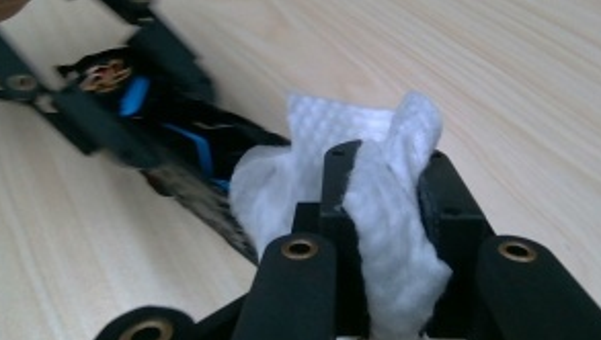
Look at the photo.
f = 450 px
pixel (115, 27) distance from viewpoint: 29.9 cm
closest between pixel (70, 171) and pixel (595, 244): Pixel (595, 244)
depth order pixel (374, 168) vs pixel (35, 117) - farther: Pixel (35, 117)
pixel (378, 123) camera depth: 11.7 cm
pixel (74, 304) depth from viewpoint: 18.4 cm
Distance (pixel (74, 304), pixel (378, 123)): 14.2 cm
